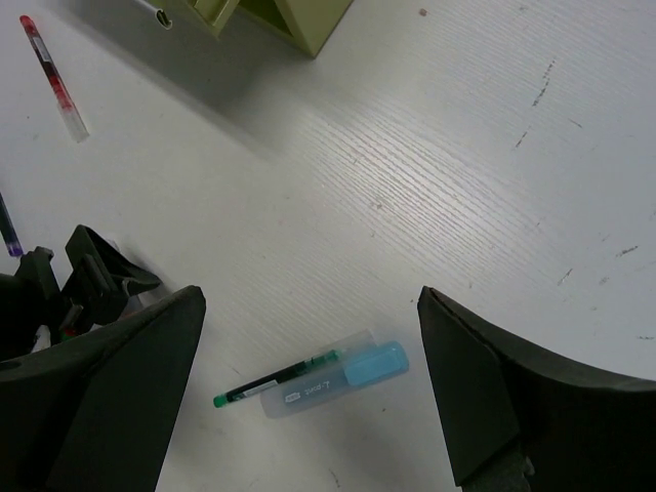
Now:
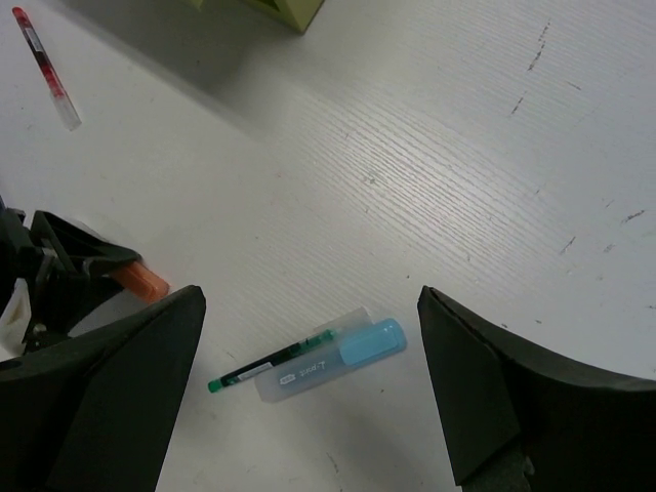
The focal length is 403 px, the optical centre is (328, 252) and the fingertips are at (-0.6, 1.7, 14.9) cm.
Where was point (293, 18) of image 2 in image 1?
[305, 43]
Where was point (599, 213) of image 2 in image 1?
[595, 247]
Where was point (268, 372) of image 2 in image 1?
[273, 389]
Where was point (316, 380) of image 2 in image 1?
[320, 398]
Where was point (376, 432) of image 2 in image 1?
[378, 448]
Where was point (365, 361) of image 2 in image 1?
[369, 382]
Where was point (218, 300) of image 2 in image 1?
[226, 318]
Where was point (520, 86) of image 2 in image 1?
[524, 121]
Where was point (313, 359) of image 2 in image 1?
[318, 378]
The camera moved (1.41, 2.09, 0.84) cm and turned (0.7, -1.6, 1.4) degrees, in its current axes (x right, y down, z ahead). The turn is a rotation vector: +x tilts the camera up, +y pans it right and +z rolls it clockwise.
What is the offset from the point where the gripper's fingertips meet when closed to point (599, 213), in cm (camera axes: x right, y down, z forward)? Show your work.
Match in image 1: (595, 247)
Lens distortion: small
Without the rotation = (595, 247) rotated by (-0.7, 1.6, -1.4) degrees = (611, 245)
Shift in y = 245 - 213 = 32 px
Pixels from centre = 245 - 252 = -7 px
Depth = (focal length * move down - pixels from centre * move ahead) / shift = (403 * 2.09 - (-7) * 0.84) / 32 = (842.27 - (-5.88)) / 32 = 848.15 / 32 = 26.5 cm
Right of the camera ≈ 18.1 cm
Down from the camera ≈ -2.6 cm
From the fingertips = (right, down, depth) - fingertips = (18.1, -2.6, 26.5) - (-0.6, 1.7, 14.9) = (18.7, -4.3, 11.6) cm
Between the fingers? no
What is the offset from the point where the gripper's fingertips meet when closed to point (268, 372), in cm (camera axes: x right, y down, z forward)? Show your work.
Match in image 1: (273, 389)
Lens distortion: small
Without the rotation = (273, 389) rotated by (-0.7, 1.6, -1.4) degrees = (288, 395)
Shift in y = 395 - 372 = 23 px
Pixels from centre = 395 - 252 = 143 px
Depth = (focal length * move down - pixels from centre * move ahead) / shift = (403 * 2.09 - 143 * 0.84) / 23 = (842.27 - 120.12) / 23 = 722.15 / 23 = 31.4 cm
Right of the camera = (x - centre x) * depth / focal length = (268 - 328) * 31.4 / 403 = -4.7 cm
Down from the camera = (y - centre y) * depth / focal length = (372 - 252) * 31.4 / 403 = 9.3 cm
From the fingertips = (right, down, depth) - fingertips = (-4.7, 9.3, 31.4) - (-0.6, 1.7, 14.9) = (-4.1, 7.6, 16.5) cm
Between the fingers? no
